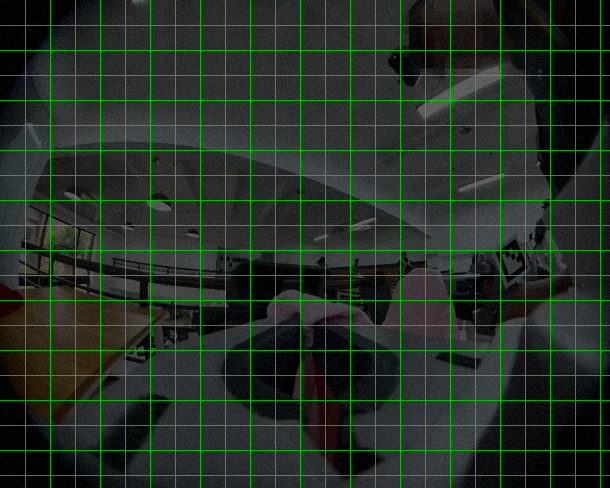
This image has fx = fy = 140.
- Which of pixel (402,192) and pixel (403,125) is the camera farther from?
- pixel (402,192)
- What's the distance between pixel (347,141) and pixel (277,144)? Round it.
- 1.6 metres
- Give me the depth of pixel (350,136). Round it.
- 2.5 metres
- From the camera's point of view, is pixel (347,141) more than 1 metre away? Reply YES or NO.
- YES
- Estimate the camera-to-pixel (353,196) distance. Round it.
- 2.0 metres
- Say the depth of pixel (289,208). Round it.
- 6.1 metres
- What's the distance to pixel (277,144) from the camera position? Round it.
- 1.5 metres
